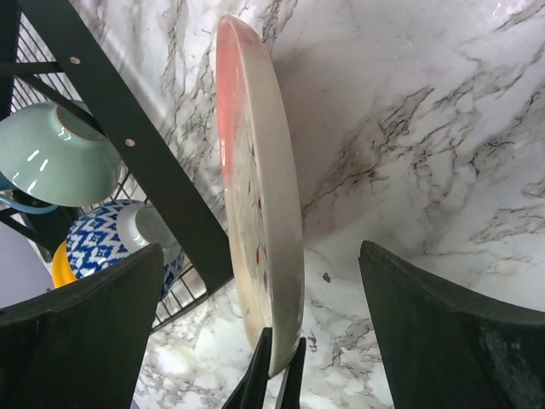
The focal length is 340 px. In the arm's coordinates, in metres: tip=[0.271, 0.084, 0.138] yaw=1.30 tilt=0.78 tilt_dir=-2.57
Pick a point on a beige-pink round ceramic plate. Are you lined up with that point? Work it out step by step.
Beige-pink round ceramic plate: at (258, 166)
Where the gripper would land if lowered straight down: (367, 181)
Offset right in the image ≈ 0.016 m (measured in the arm's xy plane; from this camera angle, the point appears left of the landing spot)
Offset up in the image ≈ 0.045 m
Image right, in the arm's axes = (cos(yaw), sin(yaw)) = (cos(1.30), sin(1.30)) = (0.267, 0.964)
Image up, in the arm's axes = (-sin(yaw), cos(yaw)) = (-0.964, 0.267)
Move = offset right × image right + offset up × image up = 0.016 × (0.267, 0.964) + 0.045 × (-0.964, 0.267) = (-0.039, 0.027) m
Target = tip + move = (0.271, 0.084) + (-0.039, 0.027) = (0.232, 0.111) m
Length of the move = √((-0.039)² + 0.027²) = 0.047 m
Lined up (within 0.02 m)? 0.047 ≥ 0.02, so no
